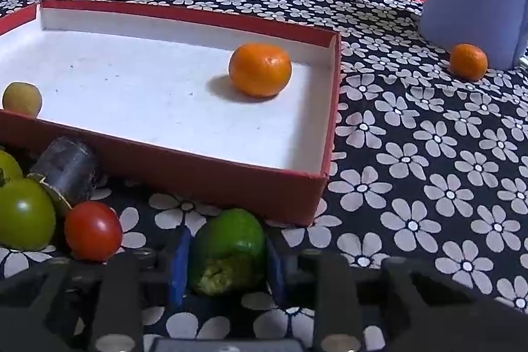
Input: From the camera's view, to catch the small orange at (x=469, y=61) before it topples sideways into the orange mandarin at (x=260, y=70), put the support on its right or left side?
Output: left
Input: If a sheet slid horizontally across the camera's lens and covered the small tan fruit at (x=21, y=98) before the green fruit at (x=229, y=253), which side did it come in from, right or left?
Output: left
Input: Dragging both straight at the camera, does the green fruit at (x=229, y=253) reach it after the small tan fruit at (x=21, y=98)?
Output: no
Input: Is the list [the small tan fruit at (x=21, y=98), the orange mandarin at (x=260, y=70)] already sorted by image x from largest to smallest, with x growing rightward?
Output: no
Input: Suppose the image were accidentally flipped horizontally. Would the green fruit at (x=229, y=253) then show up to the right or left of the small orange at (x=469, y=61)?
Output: right
